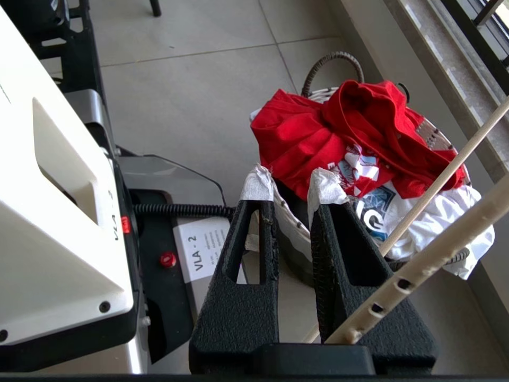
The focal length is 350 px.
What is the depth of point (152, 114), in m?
1.019
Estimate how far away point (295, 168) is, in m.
0.571
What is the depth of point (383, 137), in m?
0.582
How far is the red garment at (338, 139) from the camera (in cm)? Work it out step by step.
Physical span ≈ 26.9 cm
Endpoints: (258, 141), (422, 138)
Span in the image = √((422 - 258)² + (141 - 138)²) = 164 px
Depth = focal length × physical span / span in the image = 350 × 26.9 / 164 = 57.4 cm
